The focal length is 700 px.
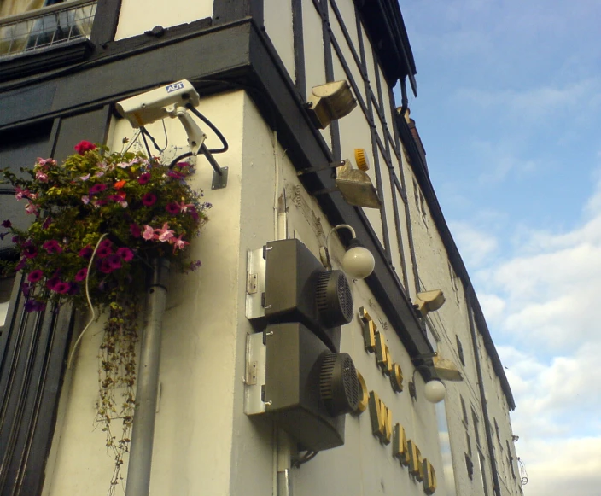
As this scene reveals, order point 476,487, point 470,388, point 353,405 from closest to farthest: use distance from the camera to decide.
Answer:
point 353,405
point 476,487
point 470,388

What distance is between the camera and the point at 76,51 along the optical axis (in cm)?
502

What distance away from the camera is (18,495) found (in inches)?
132

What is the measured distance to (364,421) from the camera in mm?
5793

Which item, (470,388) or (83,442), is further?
(470,388)

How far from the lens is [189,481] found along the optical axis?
3.22 m

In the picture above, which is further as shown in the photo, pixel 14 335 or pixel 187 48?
pixel 187 48

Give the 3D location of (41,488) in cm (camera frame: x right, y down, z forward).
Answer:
(-126, 117, 339)

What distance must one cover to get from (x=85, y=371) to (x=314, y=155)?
2586mm

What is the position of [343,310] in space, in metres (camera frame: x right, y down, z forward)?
(0.25, 0.37, 4.10)

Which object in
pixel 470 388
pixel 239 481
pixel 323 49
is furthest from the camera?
pixel 470 388

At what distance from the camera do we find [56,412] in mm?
3598

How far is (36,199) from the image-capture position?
143 inches

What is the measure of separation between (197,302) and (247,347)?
1.22ft

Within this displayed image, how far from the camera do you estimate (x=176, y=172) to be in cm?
373

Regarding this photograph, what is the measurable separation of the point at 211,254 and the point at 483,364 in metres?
14.7

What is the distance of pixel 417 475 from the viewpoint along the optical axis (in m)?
7.07

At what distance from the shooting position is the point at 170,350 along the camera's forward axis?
367cm

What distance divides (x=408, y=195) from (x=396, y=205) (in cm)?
171

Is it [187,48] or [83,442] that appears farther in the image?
[187,48]

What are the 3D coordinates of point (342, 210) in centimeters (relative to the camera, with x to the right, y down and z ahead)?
(37, -33, 610)

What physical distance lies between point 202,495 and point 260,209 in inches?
71.4

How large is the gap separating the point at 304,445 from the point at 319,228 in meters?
2.11
